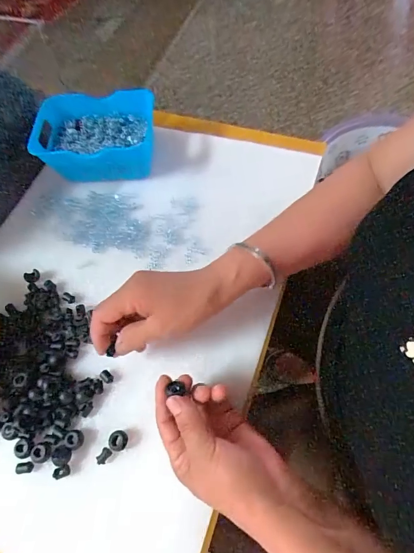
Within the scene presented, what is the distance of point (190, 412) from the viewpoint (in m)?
0.28

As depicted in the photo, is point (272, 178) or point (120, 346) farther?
point (272, 178)

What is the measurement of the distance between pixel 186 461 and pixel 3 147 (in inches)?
16.17

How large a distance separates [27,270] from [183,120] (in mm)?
314

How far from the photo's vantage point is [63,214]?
449mm

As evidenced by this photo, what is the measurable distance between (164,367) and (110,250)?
0.16 metres

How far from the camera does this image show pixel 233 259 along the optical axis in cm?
31.9

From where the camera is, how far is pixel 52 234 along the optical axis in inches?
17.29

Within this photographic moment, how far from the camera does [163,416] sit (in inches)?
11.77

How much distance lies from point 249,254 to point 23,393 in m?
0.27

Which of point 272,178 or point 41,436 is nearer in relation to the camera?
point 41,436

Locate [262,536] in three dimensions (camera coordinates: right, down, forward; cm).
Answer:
(4.0, 18.7, 24.6)

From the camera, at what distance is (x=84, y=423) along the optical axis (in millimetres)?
341

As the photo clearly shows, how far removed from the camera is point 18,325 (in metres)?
0.38

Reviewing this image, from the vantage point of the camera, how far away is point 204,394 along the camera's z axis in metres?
0.29

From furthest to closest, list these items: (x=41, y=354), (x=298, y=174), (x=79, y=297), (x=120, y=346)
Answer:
(x=298, y=174) → (x=79, y=297) → (x=41, y=354) → (x=120, y=346)

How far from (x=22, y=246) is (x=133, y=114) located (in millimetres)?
226

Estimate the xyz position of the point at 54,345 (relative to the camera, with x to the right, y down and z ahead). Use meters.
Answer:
(-0.164, 0.075, 0.369)

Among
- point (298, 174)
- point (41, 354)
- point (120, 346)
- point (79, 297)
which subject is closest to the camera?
point (120, 346)

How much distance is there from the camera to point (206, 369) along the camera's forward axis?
37.1cm

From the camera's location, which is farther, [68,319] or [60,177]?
[60,177]

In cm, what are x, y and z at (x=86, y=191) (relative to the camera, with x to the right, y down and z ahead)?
(-16.2, -11.3, 45.9)

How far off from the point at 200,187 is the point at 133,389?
0.885 feet
